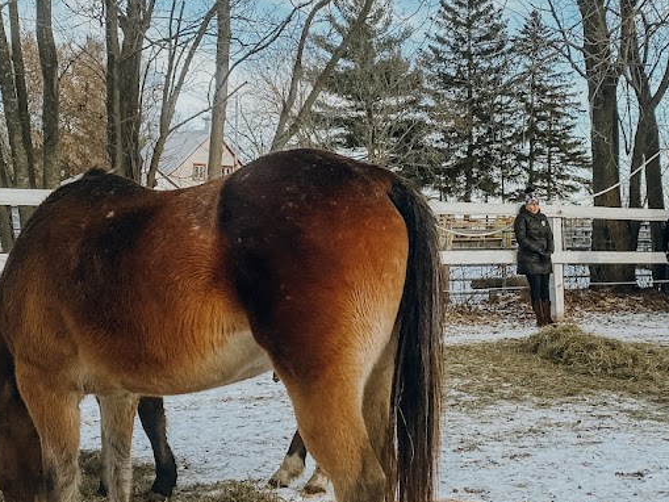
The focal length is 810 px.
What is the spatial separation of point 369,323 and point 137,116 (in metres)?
9.51

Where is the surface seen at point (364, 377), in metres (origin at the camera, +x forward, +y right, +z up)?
(2.81, 0.11, -0.43)

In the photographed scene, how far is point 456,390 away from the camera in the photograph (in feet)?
22.1

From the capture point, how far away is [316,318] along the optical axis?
2710 mm

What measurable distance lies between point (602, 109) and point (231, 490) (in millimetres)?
11813

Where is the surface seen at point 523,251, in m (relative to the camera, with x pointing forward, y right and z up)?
(10.25, 2.46, -0.01)

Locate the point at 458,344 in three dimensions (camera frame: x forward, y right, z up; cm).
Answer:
(887, 137, -103)

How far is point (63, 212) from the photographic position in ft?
11.1

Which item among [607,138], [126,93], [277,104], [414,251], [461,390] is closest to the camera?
[414,251]

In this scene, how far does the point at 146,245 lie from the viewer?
3.01 metres

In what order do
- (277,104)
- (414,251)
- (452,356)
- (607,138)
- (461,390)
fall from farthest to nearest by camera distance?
1. (277,104)
2. (607,138)
3. (452,356)
4. (461,390)
5. (414,251)

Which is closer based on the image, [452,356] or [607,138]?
[452,356]

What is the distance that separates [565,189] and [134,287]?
32555 mm

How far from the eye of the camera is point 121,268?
3.03 m

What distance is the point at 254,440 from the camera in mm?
5475

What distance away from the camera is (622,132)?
21.4 m

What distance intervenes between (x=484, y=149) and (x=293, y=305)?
99.8 feet

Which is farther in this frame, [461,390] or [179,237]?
[461,390]

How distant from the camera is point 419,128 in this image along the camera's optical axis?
30.7 metres

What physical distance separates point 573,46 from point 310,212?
8.73 m

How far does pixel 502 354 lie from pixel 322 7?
19.4 feet

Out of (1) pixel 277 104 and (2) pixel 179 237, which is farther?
(1) pixel 277 104

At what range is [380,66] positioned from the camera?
2841 centimetres
